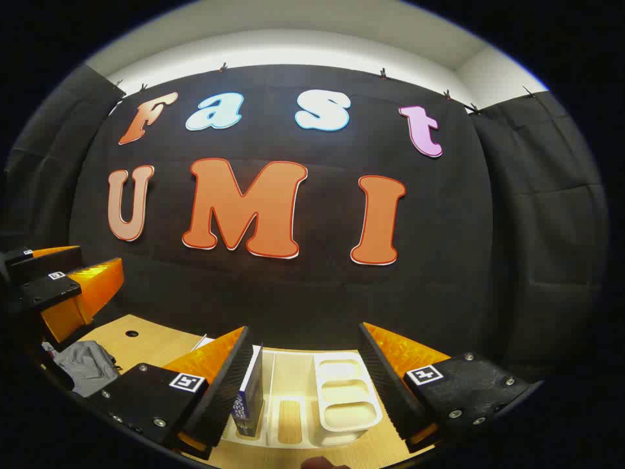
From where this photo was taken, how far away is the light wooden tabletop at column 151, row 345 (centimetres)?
45.0 cm
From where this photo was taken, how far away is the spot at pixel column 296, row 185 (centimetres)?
58.5 cm
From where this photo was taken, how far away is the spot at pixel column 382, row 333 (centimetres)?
12.2 cm
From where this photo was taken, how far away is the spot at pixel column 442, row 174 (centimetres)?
63.1 cm
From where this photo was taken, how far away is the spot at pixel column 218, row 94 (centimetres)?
57.5 cm
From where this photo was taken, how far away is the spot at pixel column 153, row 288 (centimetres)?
58.6 cm
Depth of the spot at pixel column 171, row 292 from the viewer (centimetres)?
59.3 cm
